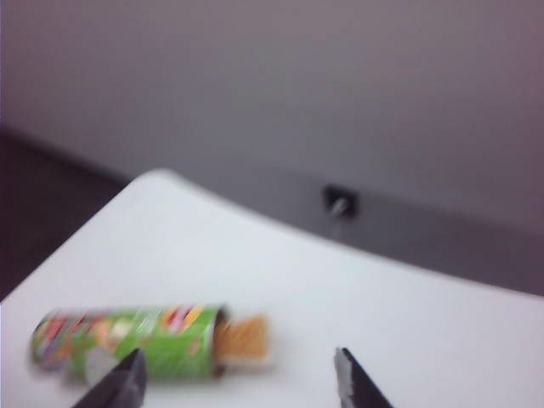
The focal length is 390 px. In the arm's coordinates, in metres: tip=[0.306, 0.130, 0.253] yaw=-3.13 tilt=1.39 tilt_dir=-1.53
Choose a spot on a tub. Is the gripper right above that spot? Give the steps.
Tub: at (127, 340)
Going straight down, the gripper lands: below the picture
Gap right in the picture ≈ -0.195 m
Gap up in the picture ≈ 0.150 m
Picture right, in the arm's axes = (cos(yaw), sin(yaw)) = (cos(-3.13), sin(-3.13)) = (-1.000, -0.012)
Picture up, in the arm's axes = (-sin(yaw), cos(yaw)) = (0.012, -1.000)
Move = gap right × picture right + gap up × picture up = -0.195 × (-1.000, -0.012) + 0.150 × (0.012, -1.000) = (0.197, -0.148) m
Target = tip + move = (0.306, 0.130) + (0.197, -0.148) = (0.503, -0.018) m
Length of the move = √(0.197² + (-0.148)²) = 0.246 m
Lined up (within 0.02 m)? 0.246 ≥ 0.02, so no
